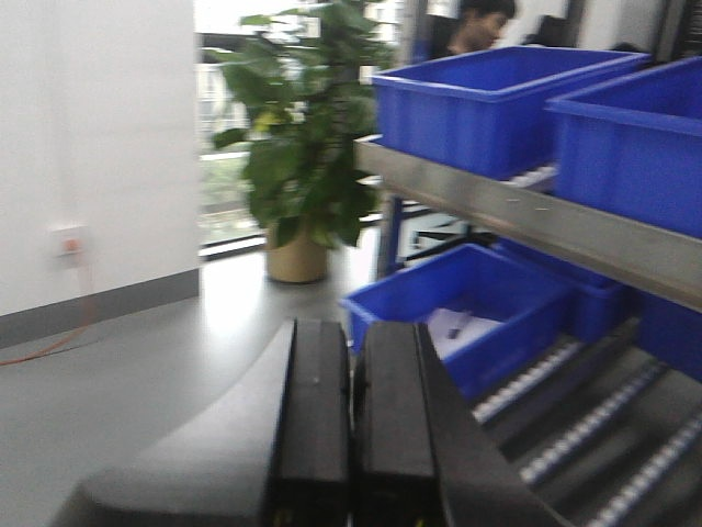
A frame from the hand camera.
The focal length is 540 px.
**Give me the depth of point (77,75).**
164 centimetres

**Point (269,139): less than 80 centimetres from camera?**
no

**How far back is point (114,293) relative to point (525,284), as seen by the camera?**
50 centimetres

